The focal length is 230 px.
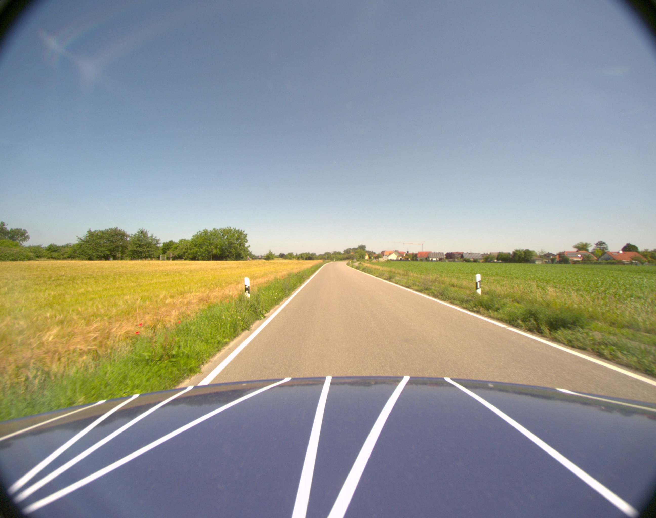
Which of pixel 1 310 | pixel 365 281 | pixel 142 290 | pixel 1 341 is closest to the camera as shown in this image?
pixel 1 341

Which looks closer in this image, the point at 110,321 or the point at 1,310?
the point at 110,321

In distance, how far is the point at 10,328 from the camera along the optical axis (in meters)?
5.32

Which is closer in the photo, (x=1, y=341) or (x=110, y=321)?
(x=1, y=341)

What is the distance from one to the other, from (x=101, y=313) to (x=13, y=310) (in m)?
3.43

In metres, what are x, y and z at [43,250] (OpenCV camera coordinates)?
(-90.40, -3.49, 72.87)

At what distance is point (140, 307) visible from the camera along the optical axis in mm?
7348

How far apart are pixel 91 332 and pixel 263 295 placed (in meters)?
4.75

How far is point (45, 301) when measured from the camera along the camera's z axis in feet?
29.7

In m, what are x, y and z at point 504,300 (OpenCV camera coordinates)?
(8.80, 1.95, 11.60)

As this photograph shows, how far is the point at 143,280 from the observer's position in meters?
17.6

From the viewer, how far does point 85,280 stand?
16.1 metres

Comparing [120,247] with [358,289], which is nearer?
[358,289]

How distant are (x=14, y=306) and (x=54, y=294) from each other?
2131 millimetres

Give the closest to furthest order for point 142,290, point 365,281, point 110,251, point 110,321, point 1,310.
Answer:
point 110,321
point 1,310
point 142,290
point 365,281
point 110,251

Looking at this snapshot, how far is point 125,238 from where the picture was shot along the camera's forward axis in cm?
6561

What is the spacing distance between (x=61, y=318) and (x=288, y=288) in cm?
683

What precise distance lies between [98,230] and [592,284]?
94450 mm

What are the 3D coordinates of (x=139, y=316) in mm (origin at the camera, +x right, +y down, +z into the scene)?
(-5154, 1477, 6259)

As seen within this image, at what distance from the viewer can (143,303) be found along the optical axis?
8.30 metres

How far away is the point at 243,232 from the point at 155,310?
217 feet

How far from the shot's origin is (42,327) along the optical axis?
18.1ft

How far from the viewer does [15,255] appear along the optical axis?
1884 inches
